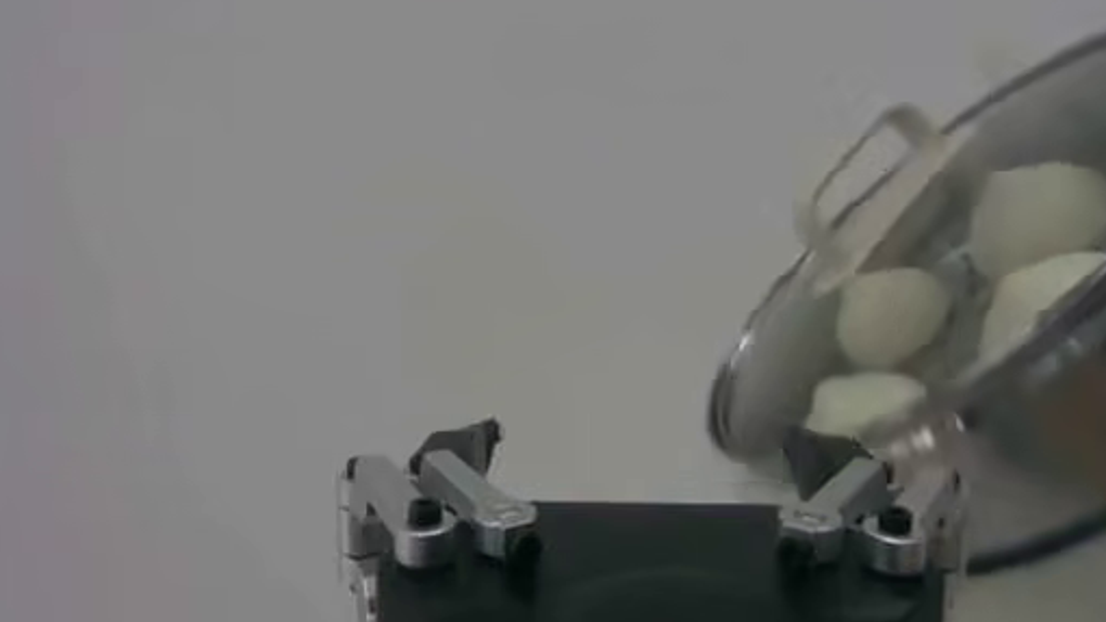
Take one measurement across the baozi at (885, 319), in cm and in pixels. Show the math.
Physical size ≈ 6.3 cm
Opposite edges: (838, 319), (944, 319)
Apparent size = 944 − 838 = 106 px
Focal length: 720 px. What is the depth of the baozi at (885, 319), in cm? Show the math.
Depth = focal length × physical size / apparent size = 720 × 6.3 / 106 = 42.8 cm
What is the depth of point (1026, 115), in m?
0.435
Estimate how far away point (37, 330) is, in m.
0.596
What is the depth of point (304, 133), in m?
0.634
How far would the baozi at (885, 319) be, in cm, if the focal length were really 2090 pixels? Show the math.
Depth = focal length × physical size / apparent size = 2090 × 6.3 / 106 = 124.2 cm
